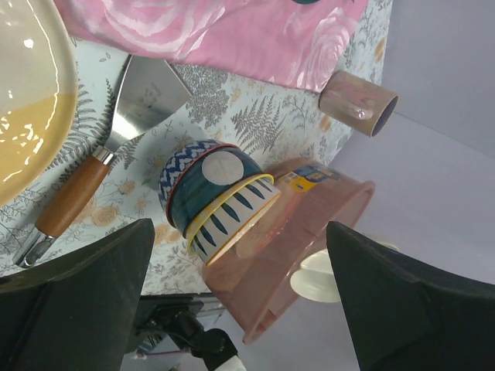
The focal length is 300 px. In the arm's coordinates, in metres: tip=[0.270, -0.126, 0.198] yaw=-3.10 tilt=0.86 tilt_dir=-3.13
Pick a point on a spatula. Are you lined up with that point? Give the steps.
Spatula: at (153, 92)
Where the gripper would land if lowered vertically: (70, 98)
Error right in the picture ≈ 0.072 m
Error up in the picture ≈ -0.036 m
Picture right, in the arm's axes = (cos(yaw), sin(yaw)) = (cos(-3.10), sin(-3.10)) = (-0.999, -0.042)
Picture up, in the arm's axes = (-sin(yaw), cos(yaw)) = (0.042, -0.999)
Move = error right × picture right + error up × picture up = 0.072 × (-0.999, -0.042) + (-0.036) × (0.042, -0.999) = (-0.073, 0.033) m
Target = tip + move = (0.270, -0.126) + (-0.073, 0.033) = (0.197, -0.093) m
Length of the move = √((-0.073)² + 0.033²) = 0.080 m
Lined up (within 0.02 m)? 0.080 ≥ 0.02, so no
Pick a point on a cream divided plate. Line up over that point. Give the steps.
Cream divided plate: at (39, 75)
Where the gripper would land if lowered vertically: (70, 98)
Error right in the picture ≈ -0.009 m
Error up in the picture ≈ 0.019 m
Picture right, in the arm's axes = (cos(yaw), sin(yaw)) = (cos(-3.10), sin(-3.10)) = (-0.999, -0.042)
Picture up, in the arm's axes = (-sin(yaw), cos(yaw)) = (0.042, -0.999)
Move = error right × picture right + error up × picture up = -0.009 × (-0.999, -0.042) + 0.019 × (0.042, -0.999) = (0.010, -0.019) m
Target = tip + move = (0.270, -0.126) + (0.010, -0.019) = (0.280, -0.145) m
Length of the move = √(0.010² + (-0.019)²) = 0.021 m
Lined up before moving (within 0.02 m)? 0.021 ≥ 0.02, so no
